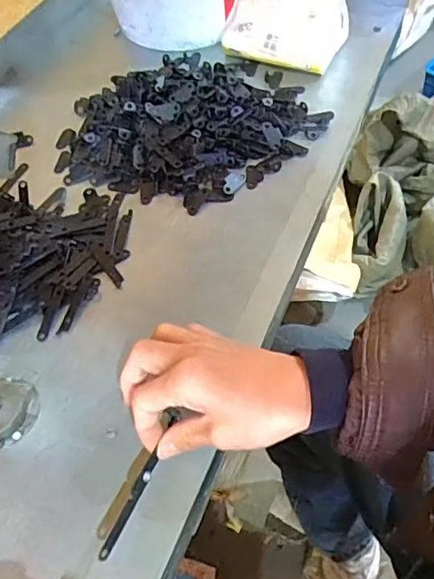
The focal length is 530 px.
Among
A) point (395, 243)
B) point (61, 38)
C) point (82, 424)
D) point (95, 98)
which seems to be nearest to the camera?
point (82, 424)

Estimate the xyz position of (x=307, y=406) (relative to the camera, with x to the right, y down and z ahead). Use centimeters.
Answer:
(5.1, 6.5, 29.6)

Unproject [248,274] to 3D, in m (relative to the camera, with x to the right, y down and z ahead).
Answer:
(0.027, -0.013, 0.438)

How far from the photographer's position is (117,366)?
1.327ft

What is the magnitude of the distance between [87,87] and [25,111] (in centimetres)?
7.2

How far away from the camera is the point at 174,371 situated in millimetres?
313

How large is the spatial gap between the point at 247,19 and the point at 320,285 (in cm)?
75.7

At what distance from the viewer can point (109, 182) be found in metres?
0.505

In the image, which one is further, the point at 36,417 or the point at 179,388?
the point at 36,417

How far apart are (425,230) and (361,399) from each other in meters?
0.986

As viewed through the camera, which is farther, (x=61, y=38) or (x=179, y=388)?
(x=61, y=38)

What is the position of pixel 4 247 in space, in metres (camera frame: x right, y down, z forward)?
(-0.173, -0.036, 0.454)

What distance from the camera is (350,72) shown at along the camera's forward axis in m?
0.570

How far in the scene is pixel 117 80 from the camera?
59.6cm

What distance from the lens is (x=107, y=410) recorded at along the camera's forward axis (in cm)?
38.5

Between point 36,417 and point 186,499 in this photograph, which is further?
point 36,417

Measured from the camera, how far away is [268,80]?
0.569 m

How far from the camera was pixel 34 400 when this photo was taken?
1.295 ft

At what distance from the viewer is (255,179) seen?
486mm

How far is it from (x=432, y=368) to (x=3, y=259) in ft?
1.111

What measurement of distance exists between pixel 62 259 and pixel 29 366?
0.092 metres

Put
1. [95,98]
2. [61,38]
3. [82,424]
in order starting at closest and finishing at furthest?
[82,424] → [95,98] → [61,38]

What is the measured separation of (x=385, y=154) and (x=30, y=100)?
1065 mm
